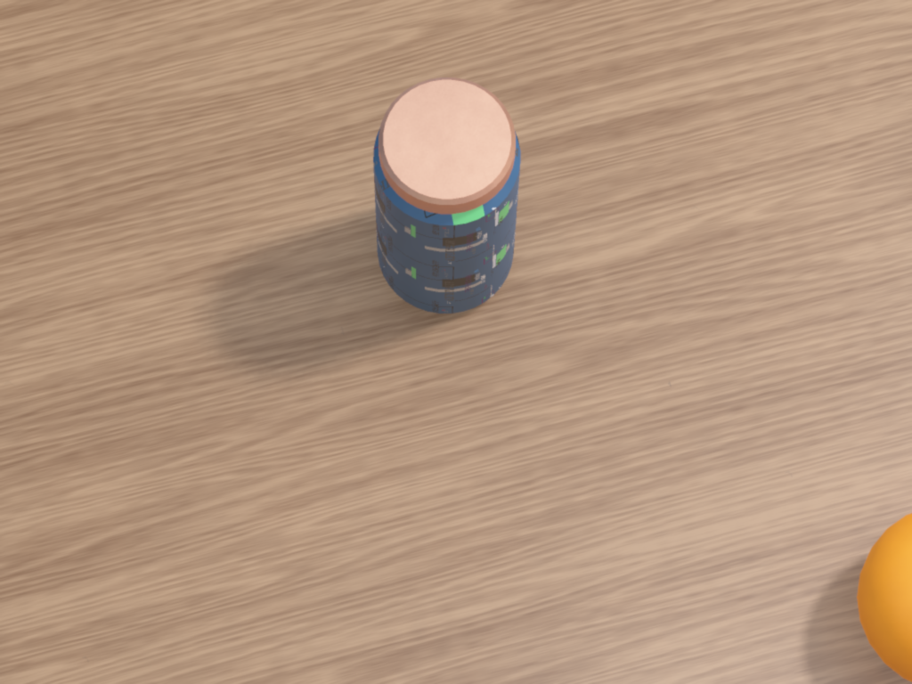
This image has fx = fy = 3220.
> The spot at pixel (757, 578) is less than 0.6 metres from camera, true?
no
> Please report the distance between the lens and the jar at pixel (446, 194).
1.4 metres
> Next, the distance between the spot at pixel (859, 150) and the spot at pixel (405, 134).
0.3 metres
> What's the camera depth reading for the spot at pixel (504, 269)?
1.5 metres
> Report the depth value at the spot at pixel (859, 150).
1.5 metres
> please estimate depth for the spot at pixel (410, 309)
1.5 metres
> What's the distance between the spot at pixel (757, 578) and the spot at pixel (512, 604)?
0.1 metres
